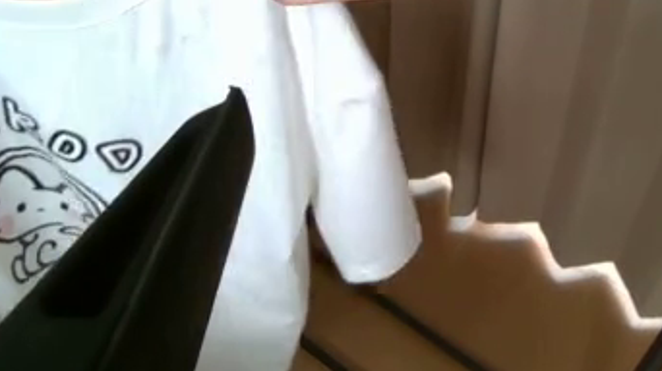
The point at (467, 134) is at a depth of 123 centimeters.
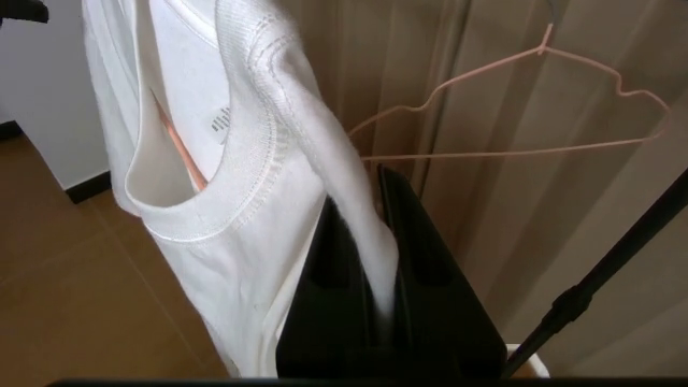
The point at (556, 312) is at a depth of 48 centimeters.
